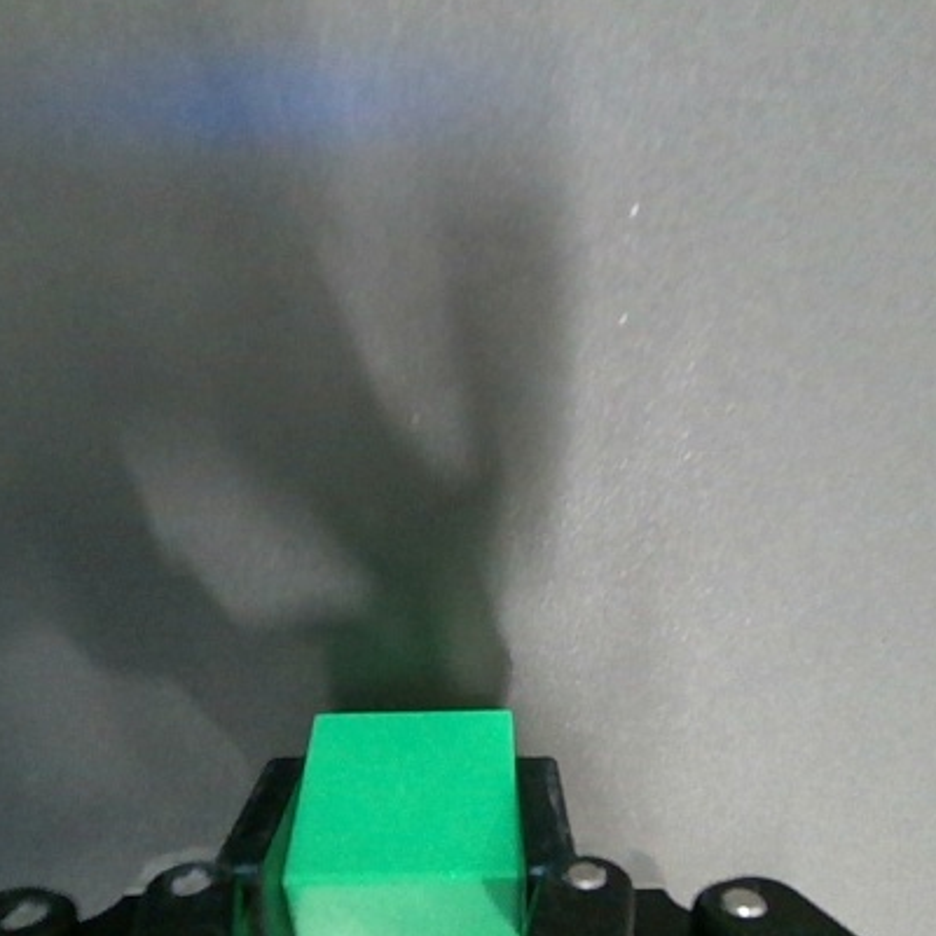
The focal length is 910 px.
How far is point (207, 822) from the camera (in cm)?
17.5
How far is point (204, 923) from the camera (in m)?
0.108
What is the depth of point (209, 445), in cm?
13.6
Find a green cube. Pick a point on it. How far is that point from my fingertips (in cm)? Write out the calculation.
Where the fingertips would meet: at (413, 849), depth ≈ 16.4 cm
Green cube: at (403, 859), depth ≈ 13.1 cm
Ahead = object depth - fingertip depth = 13.1 - 16.4 = -3.3 cm
Right of the fingertips ≈ 0.1 cm
Down from the fingertips ≈ -1.1 cm
Total distance = √(ahead² + right² + down²) = √((-3.3)² + 0.1² + (-1.1)²) = 3.5 cm
